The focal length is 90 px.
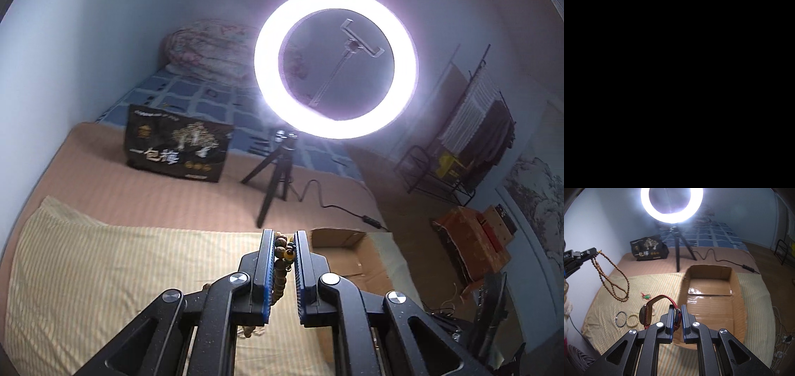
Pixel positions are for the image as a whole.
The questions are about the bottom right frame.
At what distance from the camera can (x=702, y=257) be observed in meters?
0.44

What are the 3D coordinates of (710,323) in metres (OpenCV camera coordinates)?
(0.092, 0.110, 0.222)

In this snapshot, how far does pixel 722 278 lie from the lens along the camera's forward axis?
0.31 meters

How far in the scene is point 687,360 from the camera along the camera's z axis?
0.17 meters

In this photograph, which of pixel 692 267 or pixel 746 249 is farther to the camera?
pixel 746 249

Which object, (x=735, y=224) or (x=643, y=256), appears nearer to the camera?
(x=643, y=256)

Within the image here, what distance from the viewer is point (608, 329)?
0.850ft

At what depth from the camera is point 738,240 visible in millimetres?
570

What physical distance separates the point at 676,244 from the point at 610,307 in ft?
1.40

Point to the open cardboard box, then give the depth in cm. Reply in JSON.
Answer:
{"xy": [711, 303], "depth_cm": 26.2}

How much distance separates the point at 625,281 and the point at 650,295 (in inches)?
8.31

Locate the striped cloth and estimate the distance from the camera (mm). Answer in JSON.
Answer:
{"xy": [607, 303], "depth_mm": 347}

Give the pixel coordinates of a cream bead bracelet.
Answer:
(633, 320)

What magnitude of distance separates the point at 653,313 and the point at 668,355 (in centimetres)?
14.9

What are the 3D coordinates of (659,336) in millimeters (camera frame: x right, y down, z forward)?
(-16, 45, 66)

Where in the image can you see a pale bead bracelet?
(654, 311)

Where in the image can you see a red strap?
(656, 302)

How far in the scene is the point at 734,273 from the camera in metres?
0.25

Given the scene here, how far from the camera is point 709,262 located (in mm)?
409

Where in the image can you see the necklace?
(613, 278)

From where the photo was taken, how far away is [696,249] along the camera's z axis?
19.96 inches

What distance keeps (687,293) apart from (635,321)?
0.684 ft

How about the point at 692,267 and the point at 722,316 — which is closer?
the point at 722,316
